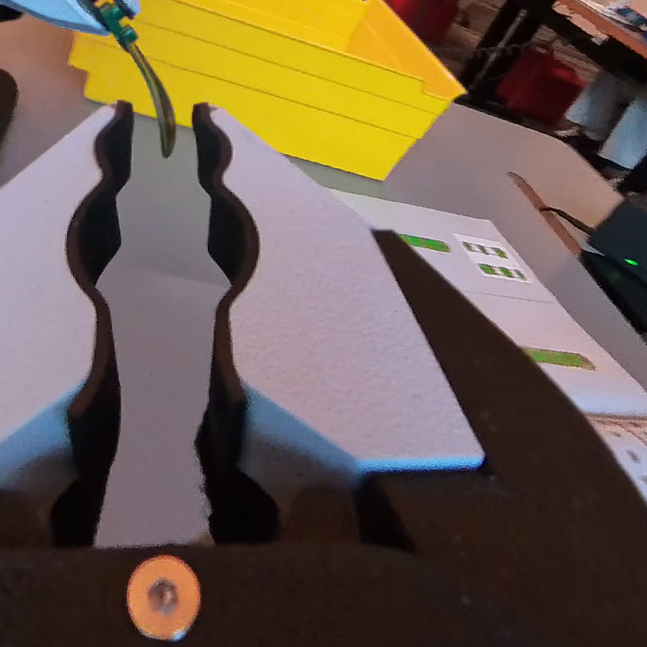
**Is point (171, 640) at less than 3 cm from the camera?**
nope

**Does point (451, 494) appear closer to the camera than point (605, 330) in this picture?**
yep

**Is point (522, 295) out past 100 cm from the camera?**
nope

**Say the depth of point (402, 429). Measure in centimeters.**
About 7.6 cm.

**distance from camera to point (201, 423), in centimeters?**
About 29.5 cm.

**What's the 3D distance point (201, 423) to point (522, 295), in centimeters?**
Best guess: 30.9 cm.

